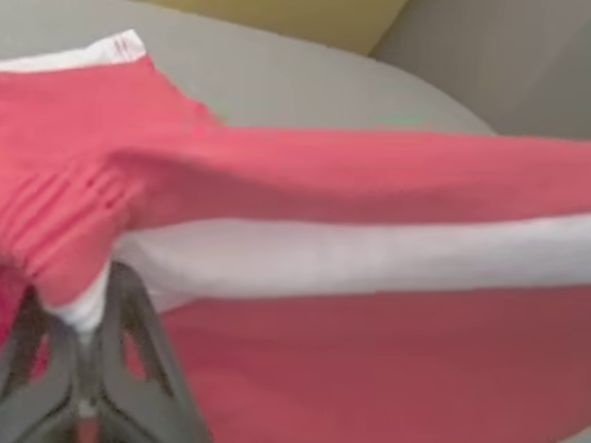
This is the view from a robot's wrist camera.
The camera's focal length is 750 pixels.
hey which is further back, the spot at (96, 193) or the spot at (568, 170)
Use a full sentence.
Of the two, the spot at (96, 193) and the spot at (568, 170), the farther is the spot at (568, 170).
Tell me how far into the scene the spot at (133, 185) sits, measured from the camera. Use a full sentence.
The spot at (133, 185) has a depth from the camera of 9.7cm.
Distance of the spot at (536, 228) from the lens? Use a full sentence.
Seen from the camera, the spot at (536, 228) lies at a depth of 13.7cm.
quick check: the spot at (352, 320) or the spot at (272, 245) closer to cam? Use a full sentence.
The spot at (352, 320) and the spot at (272, 245) differ in depth, and the closer of them is the spot at (272, 245).
